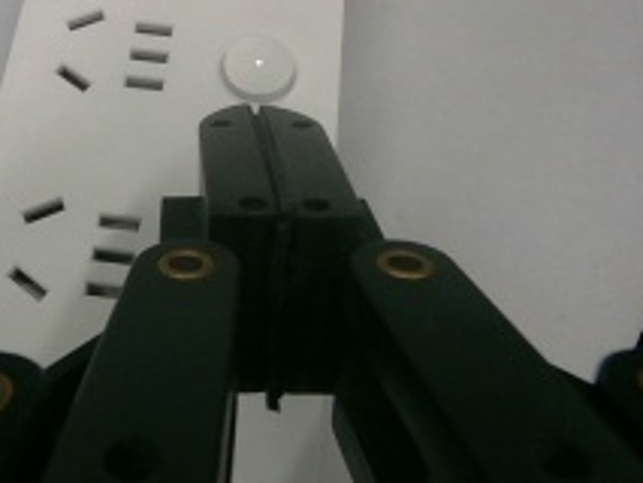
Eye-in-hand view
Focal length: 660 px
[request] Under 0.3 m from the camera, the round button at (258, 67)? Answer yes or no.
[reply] yes
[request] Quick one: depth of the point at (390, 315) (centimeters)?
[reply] about 6.9 cm
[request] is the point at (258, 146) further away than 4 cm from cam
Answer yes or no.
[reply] yes
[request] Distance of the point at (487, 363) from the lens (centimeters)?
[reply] about 6.4 cm
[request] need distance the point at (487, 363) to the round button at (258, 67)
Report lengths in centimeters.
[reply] about 8.7 cm
